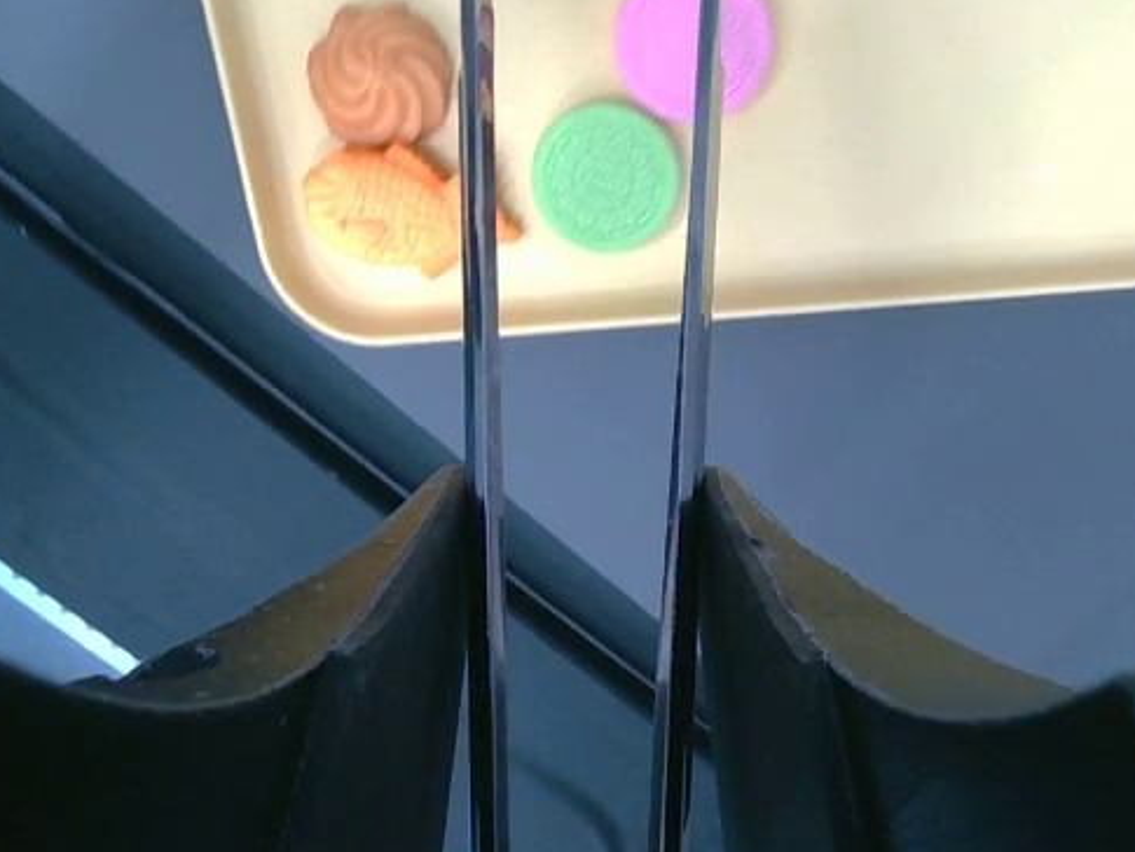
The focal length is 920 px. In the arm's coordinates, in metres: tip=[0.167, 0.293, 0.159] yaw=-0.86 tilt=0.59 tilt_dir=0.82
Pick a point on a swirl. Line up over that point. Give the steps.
Swirl: pixel (382, 69)
Where the gripper would land: (625, 293)
Offset right in the image ≈ -0.069 m
Offset up in the image ≈ 0.066 m
Image right, in the arm's axes = (cos(yaw), sin(yaw)) = (cos(-0.86), sin(-0.86)) = (0.652, -0.758)
Image up, in the arm's axes = (-sin(yaw), cos(yaw)) = (0.758, 0.652)
Move = offset right × image right + offset up × image up = -0.069 × (0.652, -0.758) + 0.066 × (0.758, 0.652) = (0.005, 0.095) m
Target = tip + move = (0.167, 0.293) + (0.005, 0.095) = (0.172, 0.388) m
Length of the move = √(0.005² + 0.095²) = 0.095 m
Lined up to begin with (within 0.02 m)? 0.095 ≥ 0.02, so no
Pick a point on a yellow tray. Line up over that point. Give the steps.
Yellow tray: pixel (1063, 1)
Where the gripper would land: (625, 293)
Offset right in the image ≈ 0.120 m
Offset up in the image ≈ 0.086 m
Image right, in the arm's axes = (cos(yaw), sin(yaw)) = (cos(-0.86), sin(-0.86)) = (0.652, -0.758)
Image up, in the arm's axes = (-sin(yaw), cos(yaw)) = (0.758, 0.652)
Move = offset right × image right + offset up × image up = 0.120 × (0.652, -0.758) + 0.086 × (0.758, 0.652) = (0.143, -0.035) m
Target = tip + move = (0.167, 0.293) + (0.143, -0.035) = (0.310, 0.258) m
Length of the move = √(0.143² + (-0.035)²) = 0.147 m
Lined up to begin with (within 0.02 m)? 0.147 ≥ 0.02, so no
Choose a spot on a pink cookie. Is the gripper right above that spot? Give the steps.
Pink cookie: pixel (658, 17)
Where the gripper would land: (625, 293)
Offset right in the image ≈ 0.009 m
Offset up in the image ≈ 0.081 m
Image right, in the arm's axes = (cos(yaw), sin(yaw)) = (cos(-0.86), sin(-0.86)) = (0.652, -0.758)
Image up, in the arm's axes = (-sin(yaw), cos(yaw)) = (0.758, 0.652)
Move = offset right × image right + offset up × image up = 0.009 × (0.652, -0.758) + 0.081 × (0.758, 0.652) = (0.067, 0.046) m
Target = tip + move = (0.167, 0.293) + (0.067, 0.046) = (0.234, 0.339) m
Length of the move = √(0.067² + 0.046²) = 0.081 m
Lined up (within 0.02 m)? 0.081 ≥ 0.02, so no
